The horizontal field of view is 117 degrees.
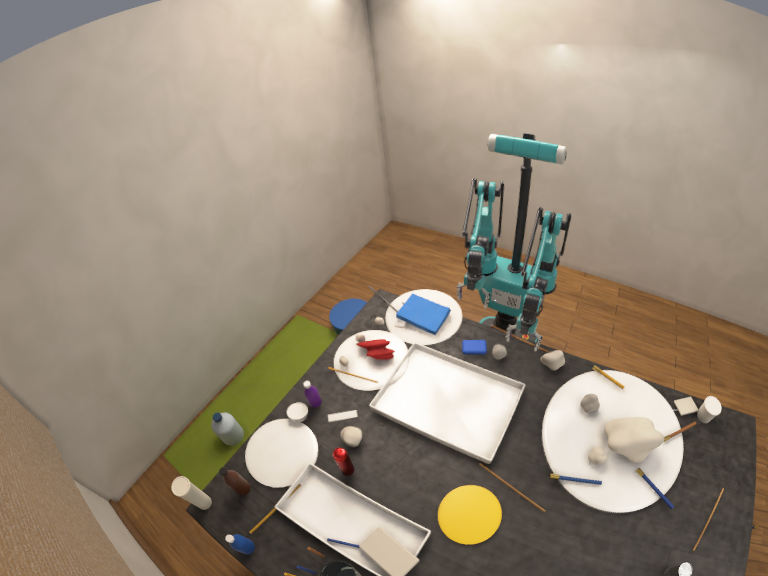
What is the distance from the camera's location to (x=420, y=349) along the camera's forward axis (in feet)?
6.466

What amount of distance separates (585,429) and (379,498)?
970mm

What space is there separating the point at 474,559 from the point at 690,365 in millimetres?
2551

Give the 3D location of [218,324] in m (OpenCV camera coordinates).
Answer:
(-1.226, 0.270, 2.607)

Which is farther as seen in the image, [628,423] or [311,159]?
[311,159]

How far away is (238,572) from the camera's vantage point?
1710 millimetres

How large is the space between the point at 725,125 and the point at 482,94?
6.710ft

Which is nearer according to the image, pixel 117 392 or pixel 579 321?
pixel 117 392

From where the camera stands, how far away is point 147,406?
218.0cm

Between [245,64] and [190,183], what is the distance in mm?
876

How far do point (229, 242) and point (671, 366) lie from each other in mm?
3566

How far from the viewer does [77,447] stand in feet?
5.597

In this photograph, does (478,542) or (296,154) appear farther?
(296,154)

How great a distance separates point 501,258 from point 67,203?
2.452 m

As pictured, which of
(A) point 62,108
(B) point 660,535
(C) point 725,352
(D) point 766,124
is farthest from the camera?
(C) point 725,352

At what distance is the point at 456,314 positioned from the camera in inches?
83.55

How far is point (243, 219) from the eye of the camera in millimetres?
2540

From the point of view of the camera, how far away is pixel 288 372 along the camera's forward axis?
2.863 metres

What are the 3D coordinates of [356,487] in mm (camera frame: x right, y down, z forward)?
(-117, 848, 1450)

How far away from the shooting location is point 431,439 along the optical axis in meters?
1.589

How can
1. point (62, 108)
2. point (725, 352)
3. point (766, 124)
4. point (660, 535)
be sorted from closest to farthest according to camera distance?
point (660, 535) → point (62, 108) → point (766, 124) → point (725, 352)

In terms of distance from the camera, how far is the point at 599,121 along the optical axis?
7.991 feet

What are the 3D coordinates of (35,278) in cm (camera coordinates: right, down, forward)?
(-179.0, -4.9, 135.5)
